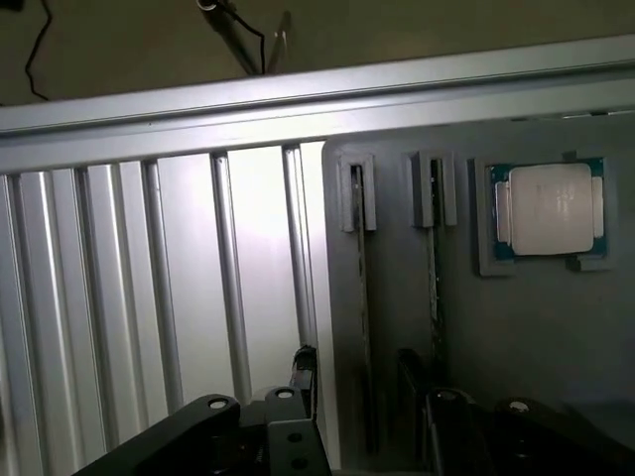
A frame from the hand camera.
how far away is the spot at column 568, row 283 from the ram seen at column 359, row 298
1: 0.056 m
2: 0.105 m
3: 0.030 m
2
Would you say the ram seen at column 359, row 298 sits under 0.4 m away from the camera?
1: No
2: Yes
2
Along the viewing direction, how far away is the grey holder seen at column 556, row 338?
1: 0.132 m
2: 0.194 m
2
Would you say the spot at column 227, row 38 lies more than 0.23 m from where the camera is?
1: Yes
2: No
1
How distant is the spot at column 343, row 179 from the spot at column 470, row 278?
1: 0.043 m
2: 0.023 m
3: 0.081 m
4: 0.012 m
3
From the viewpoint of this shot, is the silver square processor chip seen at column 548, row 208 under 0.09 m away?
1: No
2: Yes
1
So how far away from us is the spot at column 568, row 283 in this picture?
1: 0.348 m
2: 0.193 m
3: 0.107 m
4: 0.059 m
2
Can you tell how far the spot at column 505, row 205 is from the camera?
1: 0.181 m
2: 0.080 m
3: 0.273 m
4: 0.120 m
1
